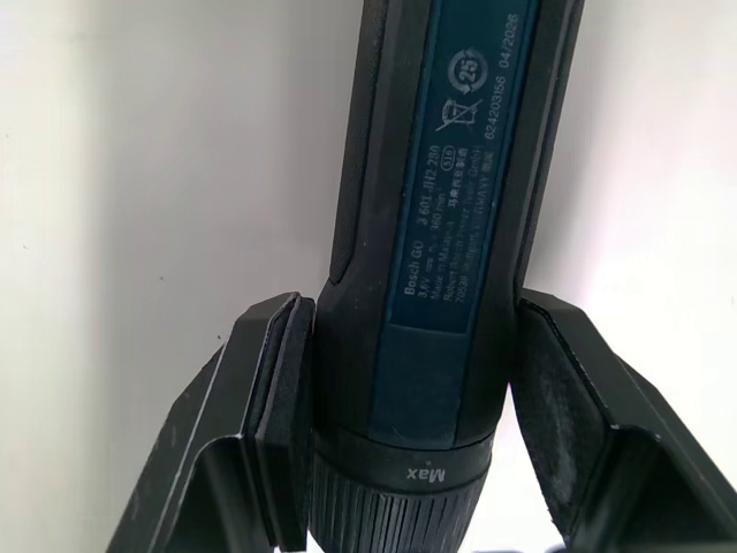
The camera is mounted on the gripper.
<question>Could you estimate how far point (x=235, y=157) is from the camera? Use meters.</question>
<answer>0.099 meters</answer>
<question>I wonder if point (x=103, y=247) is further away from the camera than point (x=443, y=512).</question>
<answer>yes</answer>
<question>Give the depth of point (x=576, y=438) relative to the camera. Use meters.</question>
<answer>0.065 meters</answer>
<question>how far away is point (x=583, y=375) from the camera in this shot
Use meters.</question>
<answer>0.064 meters</answer>
